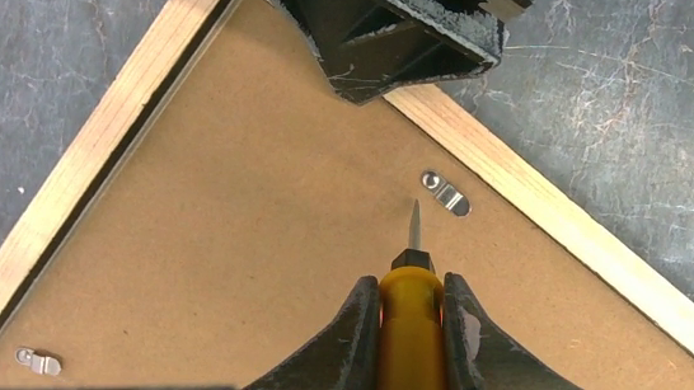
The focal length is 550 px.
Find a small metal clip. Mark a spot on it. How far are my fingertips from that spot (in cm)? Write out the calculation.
Where the fingertips would meet: pixel (413, 287), depth ≈ 14.9 cm
Small metal clip: pixel (446, 195), depth ≈ 21.2 cm
Ahead = object depth − fingertip depth = 21.2 − 14.9 = 6.3 cm
Right of the fingertips ≈ 1.2 cm
Down from the fingertips ≈ -2.8 cm
Straight-line distance = √(ahead² + right² + down²) = √(6.3² + 1.2² + (-2.8)²) = 7.0 cm
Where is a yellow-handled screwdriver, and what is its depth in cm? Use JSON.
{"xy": [409, 334], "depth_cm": 10.3}
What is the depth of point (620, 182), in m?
0.218
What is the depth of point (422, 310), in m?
0.116
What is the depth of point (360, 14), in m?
0.151
